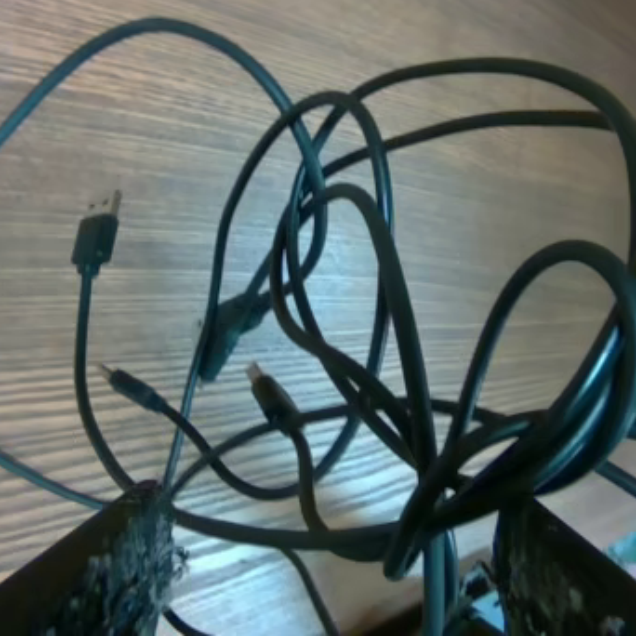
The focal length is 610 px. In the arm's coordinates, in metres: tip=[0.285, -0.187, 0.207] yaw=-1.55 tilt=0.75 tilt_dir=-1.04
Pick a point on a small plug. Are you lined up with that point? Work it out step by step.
Small plug: at (99, 225)
Going straight down, the gripper lands at: (20, 329)
Error right in the picture ≈ 0.035 m
Error up in the picture ≈ 0.046 m
Picture right, in the arm's axes = (cos(yaw), sin(yaw)) = (cos(-1.55), sin(-1.55)) = (0.021, -1.000)
Picture up, in the arm's axes = (-sin(yaw), cos(yaw)) = (1.000, 0.021)
Move = error right * picture right + error up * picture up = 0.035 * (0.021, -1.000) + 0.046 * (1.000, 0.021) = (0.047, -0.034) m
Goal = tip + move = (0.285, -0.187) + (0.047, -0.034) = (0.332, -0.221) m
Length of the move = sqrt(0.047^2 + (-0.034)^2) = 0.058 m
Lined up (within 0.02 m)? 0.058 >= 0.02, so no
